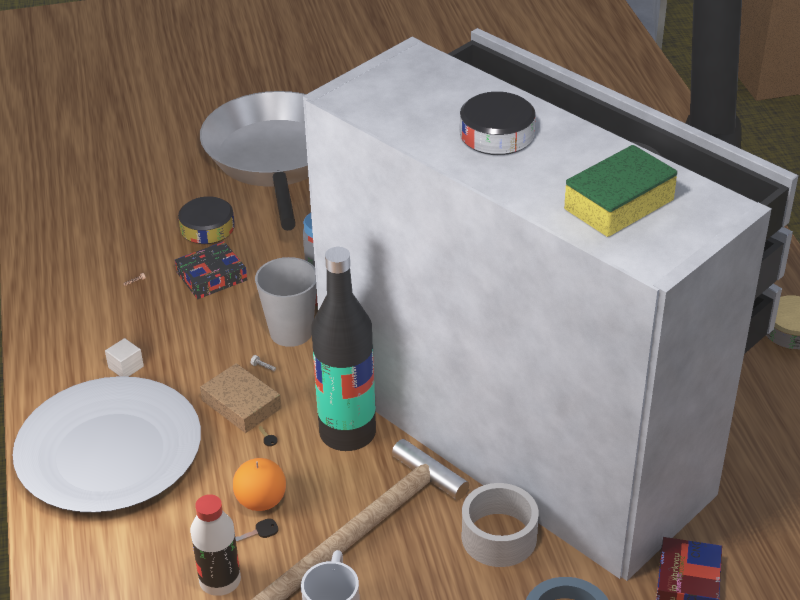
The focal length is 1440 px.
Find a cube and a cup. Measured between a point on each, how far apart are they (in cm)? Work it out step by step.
Cube: pixel (124, 358), depth ≈ 198.6 cm
Cup: pixel (288, 299), depth ≈ 197.6 cm
Offset across the image ≈ 24.1 cm
Depth offset = 198.6 − 197.6 = 1.0 cm
Straight-line distance = √(offset across the image² + depth offset²) = √(24.1² + 1.0²) = 24.1 cm
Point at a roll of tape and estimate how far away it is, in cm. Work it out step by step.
Pixel: (495, 544)
Opposite edges: (500, 483), (500, 566)
Size in the image = 566 − 483 = 83 px
Real size ≈ 10.3 cm
Depth = focal length × real size / size in the image = 1440 × 10.3 / 83 = 178.7 cm
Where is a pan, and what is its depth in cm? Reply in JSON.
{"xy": [261, 143], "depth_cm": 243.1}
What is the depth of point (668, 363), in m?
1.516
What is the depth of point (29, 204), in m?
2.318
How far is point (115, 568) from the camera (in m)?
1.752
